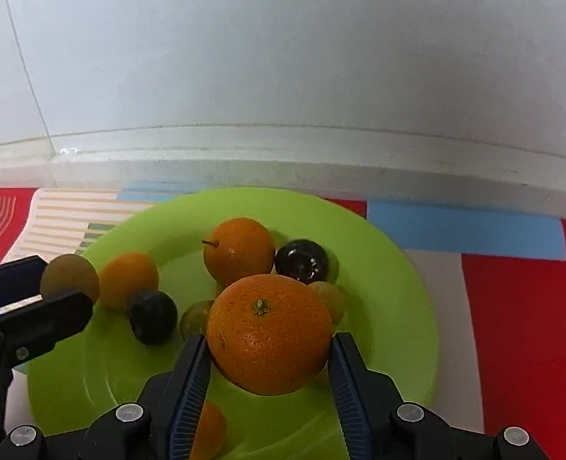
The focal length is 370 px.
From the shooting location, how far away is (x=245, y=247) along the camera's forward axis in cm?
19.1

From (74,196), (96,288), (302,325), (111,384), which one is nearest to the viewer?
(302,325)

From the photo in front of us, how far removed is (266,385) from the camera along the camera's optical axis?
0.338 ft

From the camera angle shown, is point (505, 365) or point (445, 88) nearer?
point (505, 365)

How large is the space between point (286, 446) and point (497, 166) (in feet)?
0.726

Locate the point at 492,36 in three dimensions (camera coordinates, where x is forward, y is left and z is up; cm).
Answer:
(17.6, -12.8, 11.9)

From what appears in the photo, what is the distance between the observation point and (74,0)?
0.193 m

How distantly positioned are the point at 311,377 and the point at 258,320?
25mm

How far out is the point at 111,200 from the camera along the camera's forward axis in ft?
0.898

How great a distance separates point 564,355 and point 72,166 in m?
0.390

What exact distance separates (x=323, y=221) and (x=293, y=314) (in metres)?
0.134

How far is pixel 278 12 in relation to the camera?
194 mm

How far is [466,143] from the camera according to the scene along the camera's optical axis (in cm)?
22.8

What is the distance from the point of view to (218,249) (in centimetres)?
19.2

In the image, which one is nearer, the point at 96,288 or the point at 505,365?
the point at 96,288

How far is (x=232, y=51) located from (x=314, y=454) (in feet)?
0.746

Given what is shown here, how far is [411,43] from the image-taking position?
193 millimetres

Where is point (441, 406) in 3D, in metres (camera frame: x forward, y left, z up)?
(0.154, -0.079, -0.085)

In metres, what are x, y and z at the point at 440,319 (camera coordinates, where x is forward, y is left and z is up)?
(0.193, -0.091, -0.050)

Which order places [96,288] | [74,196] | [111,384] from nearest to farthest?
[96,288]
[111,384]
[74,196]

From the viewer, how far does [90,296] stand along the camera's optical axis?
135 millimetres

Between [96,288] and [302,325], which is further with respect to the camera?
[96,288]

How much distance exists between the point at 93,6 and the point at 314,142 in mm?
187
